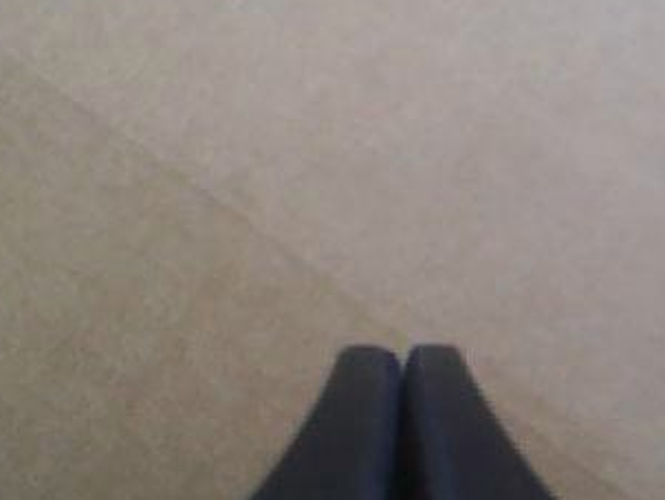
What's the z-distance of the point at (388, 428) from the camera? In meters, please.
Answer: 0.100 meters
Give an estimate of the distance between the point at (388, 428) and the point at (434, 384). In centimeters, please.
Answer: 1.0 centimeters
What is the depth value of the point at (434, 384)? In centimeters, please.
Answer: 10.8 centimeters
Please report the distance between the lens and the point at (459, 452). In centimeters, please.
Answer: 9.5 centimeters
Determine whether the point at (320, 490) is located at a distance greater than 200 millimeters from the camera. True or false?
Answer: false
